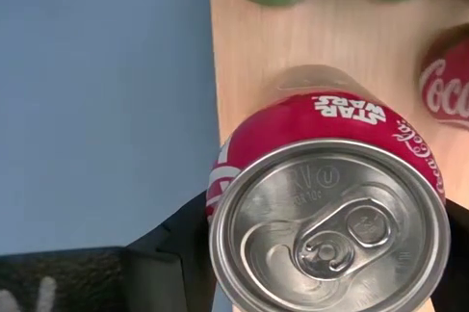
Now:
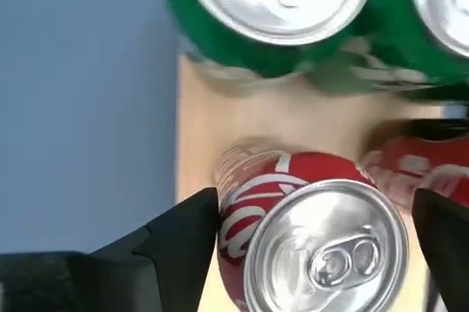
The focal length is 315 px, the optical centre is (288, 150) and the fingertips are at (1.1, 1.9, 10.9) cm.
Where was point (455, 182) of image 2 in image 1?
out of view
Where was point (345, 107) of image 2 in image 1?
[399, 14]
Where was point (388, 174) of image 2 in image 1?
[454, 85]
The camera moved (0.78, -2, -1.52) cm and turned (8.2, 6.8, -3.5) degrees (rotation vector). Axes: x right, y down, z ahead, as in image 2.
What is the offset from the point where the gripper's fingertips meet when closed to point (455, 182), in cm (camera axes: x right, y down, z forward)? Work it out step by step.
Match in image 1: out of view, so can't triangulate
Depth ≈ 13.5 cm
Right of the camera = (x − centre x) × depth / focal length = (455 − 288) × 13.5 / 315 = 7.2 cm
Down from the camera = (y − centre y) × depth / focal length = (182 − 150) × 13.5 / 315 = 1.4 cm
Offset = (right, down, depth) − fingertips = (7.2, 1.4, 13.5) − (1.1, 1.9, 10.9) = (6.1, -0.5, 2.6) cm
Is that point where the fingertips would close? no
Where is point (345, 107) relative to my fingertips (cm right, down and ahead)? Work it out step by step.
Match in image 1: (399, 14)
Lens distortion: small
With the camera's turn undone = (399, 14) rotated by (-8.2, -6.8, 3.5) degrees = (360, 74)
Disparity in y = 74 − 107 = -33 px
Pixels from centre = 74 − 150 = -76 px
Depth = (focal length × move down − pixels from centre × move ahead) / disparity = (315 × (-2) − (-76) × (-1.52)) / (-33) = (-630 − 115.52) / (-33) = -745.52 / (-33) = 22.6 cm
Right of the camera = (x − centre x) × depth / focal length = (345 − 288) × 22.6 / 315 = 4.1 cm
Down from the camera = (y − centre y) × depth / focal length = (107 − 150) × 22.6 / 315 = -3.1 cm
Offset = (right, down, depth) − fingertips = (4.1, -3.1, 22.6) − (1.1, 1.9, 10.9) = (3.0, -5.0, 11.7) cm
Is that point where the fingertips would close? no
